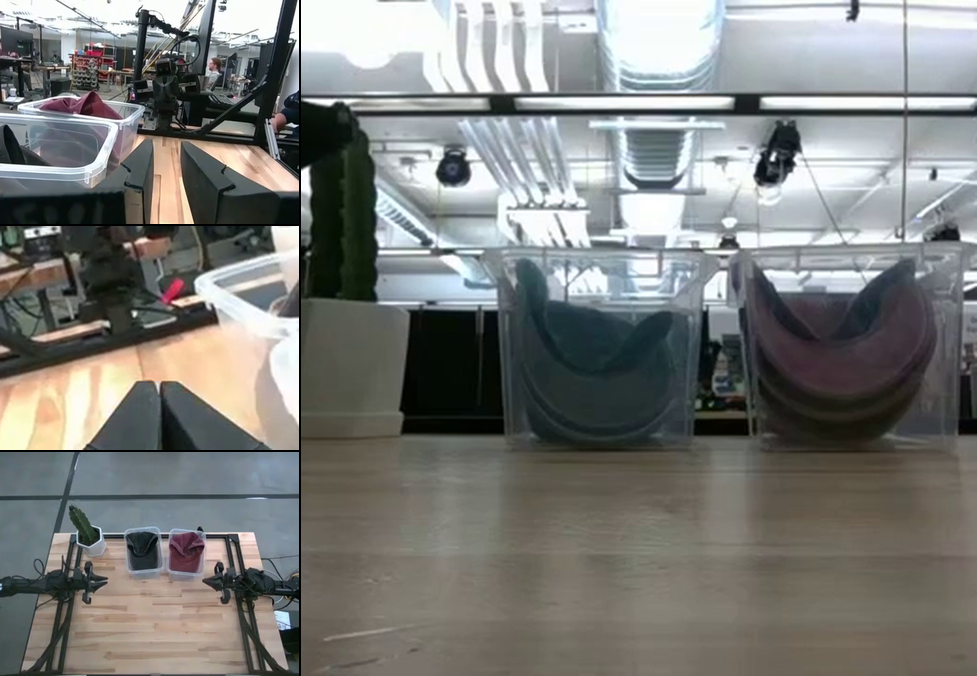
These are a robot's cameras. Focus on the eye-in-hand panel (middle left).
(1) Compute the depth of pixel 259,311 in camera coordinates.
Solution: 32.3 cm
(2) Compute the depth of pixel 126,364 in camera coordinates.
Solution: 70.2 cm
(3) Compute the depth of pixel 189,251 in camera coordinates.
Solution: 483.5 cm
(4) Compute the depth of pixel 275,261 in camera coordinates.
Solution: 48.5 cm
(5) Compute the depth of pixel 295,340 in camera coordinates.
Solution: 26.9 cm
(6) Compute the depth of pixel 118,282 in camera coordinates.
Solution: 75.4 cm
